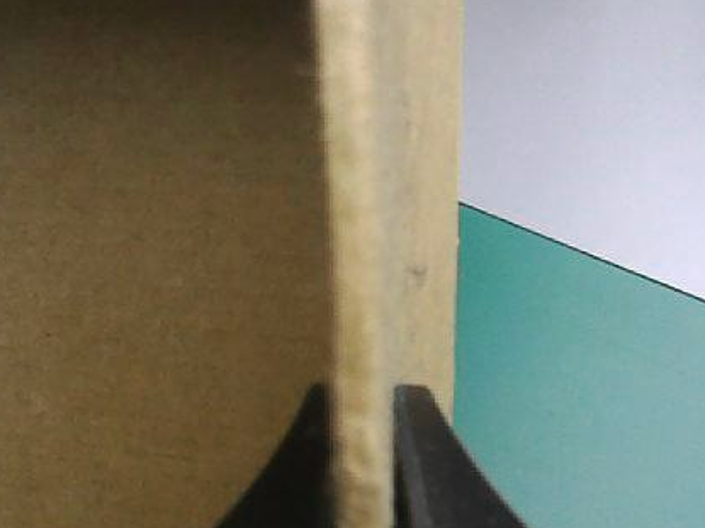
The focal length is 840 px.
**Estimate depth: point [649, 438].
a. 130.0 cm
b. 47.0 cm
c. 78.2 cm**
b. 47.0 cm

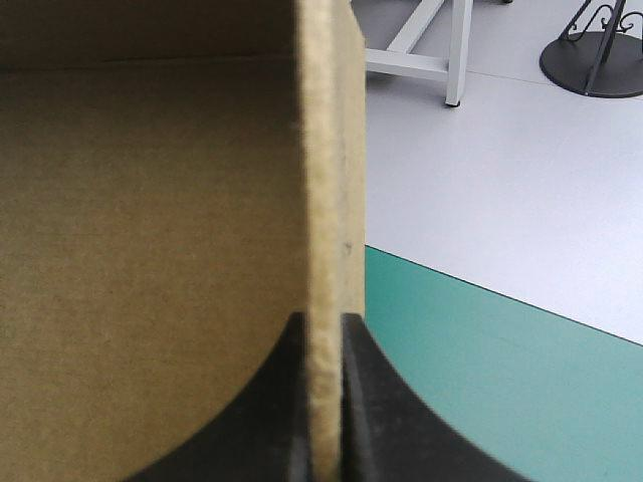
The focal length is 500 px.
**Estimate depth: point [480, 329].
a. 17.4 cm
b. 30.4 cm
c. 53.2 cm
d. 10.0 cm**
c. 53.2 cm

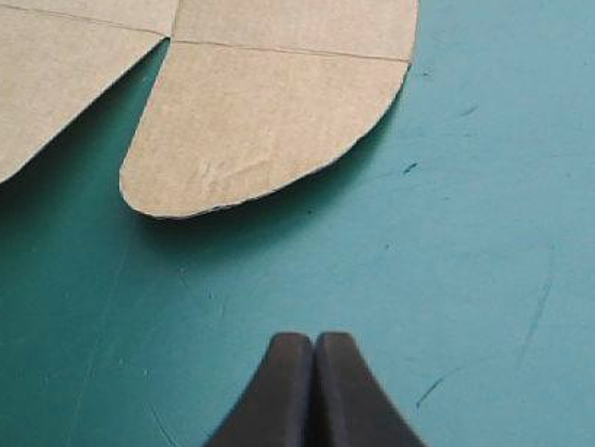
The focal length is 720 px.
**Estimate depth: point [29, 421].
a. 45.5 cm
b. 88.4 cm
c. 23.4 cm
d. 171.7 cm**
c. 23.4 cm

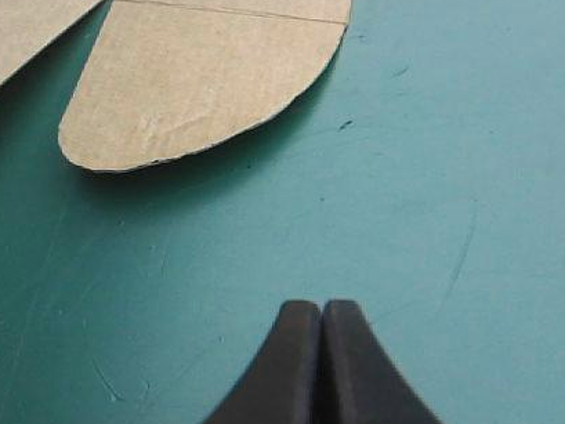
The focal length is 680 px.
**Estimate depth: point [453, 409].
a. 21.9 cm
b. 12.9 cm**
a. 21.9 cm

